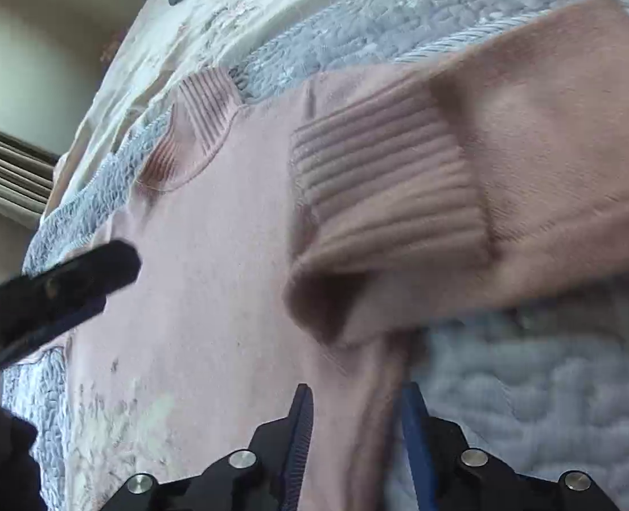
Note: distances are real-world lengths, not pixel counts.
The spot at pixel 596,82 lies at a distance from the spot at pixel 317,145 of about 14.9 cm.
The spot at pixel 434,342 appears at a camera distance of 13.1 cm.
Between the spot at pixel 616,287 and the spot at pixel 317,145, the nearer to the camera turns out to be the spot at pixel 616,287.
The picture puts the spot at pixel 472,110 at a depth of 14.8 cm.
